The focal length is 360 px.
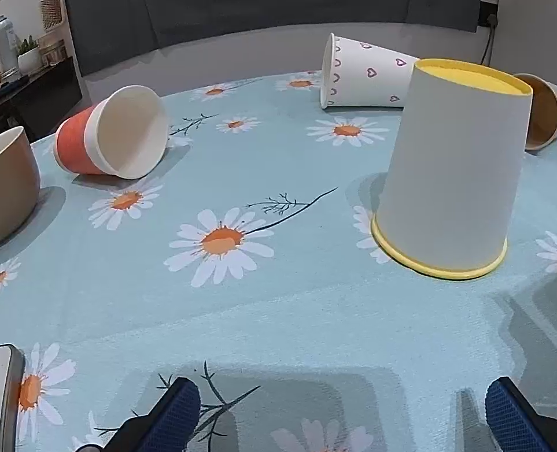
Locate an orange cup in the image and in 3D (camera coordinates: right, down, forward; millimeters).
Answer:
(110, 141), at (-127, -66, 241)

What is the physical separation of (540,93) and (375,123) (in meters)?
0.157

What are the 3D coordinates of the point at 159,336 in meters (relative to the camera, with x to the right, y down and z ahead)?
(-0.056, 0.047, 0.150)

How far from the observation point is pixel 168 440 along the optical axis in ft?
0.273

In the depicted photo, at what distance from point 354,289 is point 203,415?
0.284ft

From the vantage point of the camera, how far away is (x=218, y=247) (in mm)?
192

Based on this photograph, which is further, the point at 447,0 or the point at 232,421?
the point at 447,0

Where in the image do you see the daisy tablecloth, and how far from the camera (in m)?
(283, 321), 0.149 m

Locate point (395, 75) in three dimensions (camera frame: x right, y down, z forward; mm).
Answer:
(100, -141, 293)

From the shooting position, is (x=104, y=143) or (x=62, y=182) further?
(x=62, y=182)

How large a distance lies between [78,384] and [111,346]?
0.082ft

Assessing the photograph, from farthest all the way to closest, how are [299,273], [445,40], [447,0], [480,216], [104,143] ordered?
[445,40] → [447,0] → [104,143] → [299,273] → [480,216]

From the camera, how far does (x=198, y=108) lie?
1.238 feet

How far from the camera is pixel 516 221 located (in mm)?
186

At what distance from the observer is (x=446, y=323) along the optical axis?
137 mm

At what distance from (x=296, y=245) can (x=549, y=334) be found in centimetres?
13.5

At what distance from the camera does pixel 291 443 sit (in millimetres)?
107

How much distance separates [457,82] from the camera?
0.114 m

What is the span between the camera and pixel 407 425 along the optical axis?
10.5 cm
